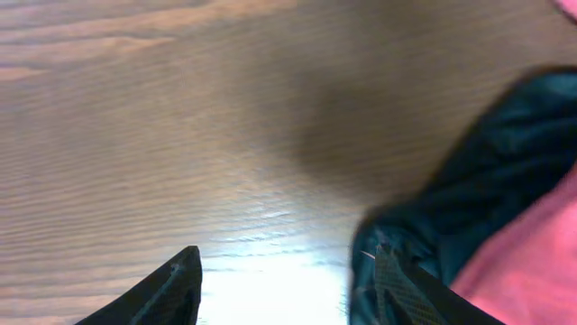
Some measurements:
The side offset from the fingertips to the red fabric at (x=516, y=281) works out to 106 millimeters right.
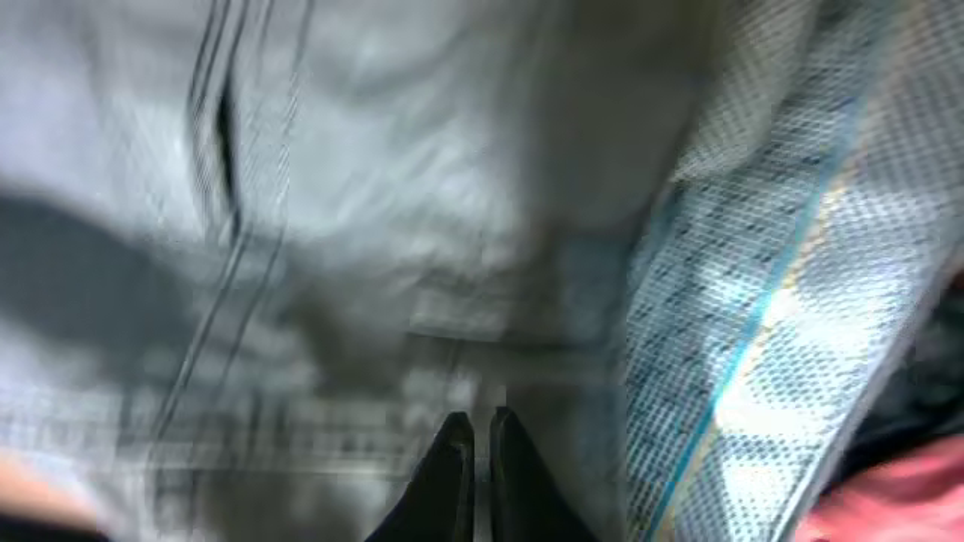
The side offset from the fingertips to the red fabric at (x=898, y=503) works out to 140 millimeters right.
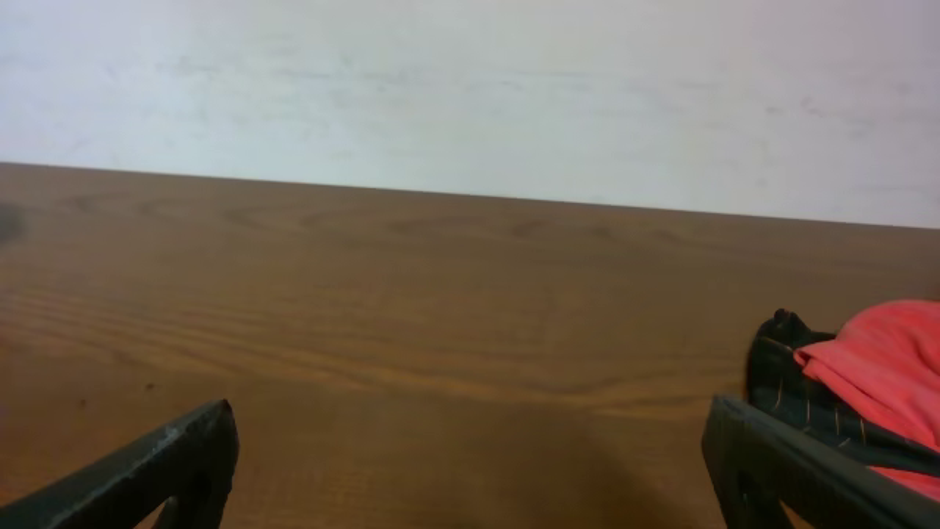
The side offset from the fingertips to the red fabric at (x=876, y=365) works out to 279 millimeters right.
